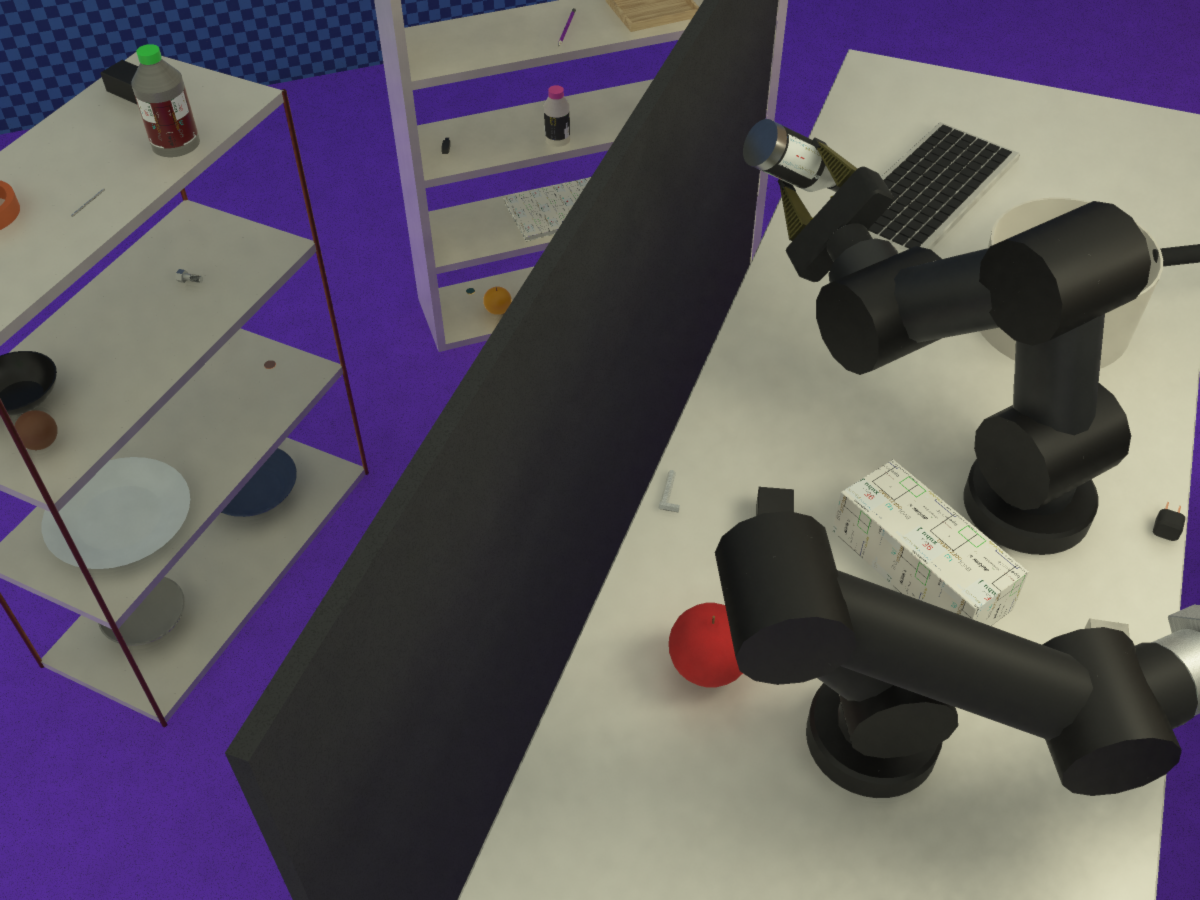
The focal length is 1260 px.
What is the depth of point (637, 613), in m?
1.295
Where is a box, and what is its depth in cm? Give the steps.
Location: (927, 546)
Opposite edges: (850, 487), (1004, 615)
Size in pixels = √((1004 − 850)² + (615 − 487)²) = 200 px
Physical size ≈ 19.9 cm
Depth = focal length × physical size / size in pixels = 1260 × 19.9 / 200 = 125.4 cm
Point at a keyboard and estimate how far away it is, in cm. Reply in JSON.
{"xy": [938, 185], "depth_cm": 175.3}
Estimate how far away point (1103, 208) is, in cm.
118.0
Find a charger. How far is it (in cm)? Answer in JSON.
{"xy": [1169, 524], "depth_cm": 133.8}
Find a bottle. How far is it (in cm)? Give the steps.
Location: (787, 156)
Opposite edges: (747, 136), (831, 177)
Size in pixels = √((831 − 747)² + (177 − 136)²) = 93 px
Physical size ≈ 11.3 cm
Depth = focal length × physical size / size in pixels = 1260 × 11.3 / 93 = 153.1 cm
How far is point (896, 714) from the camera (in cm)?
106.0
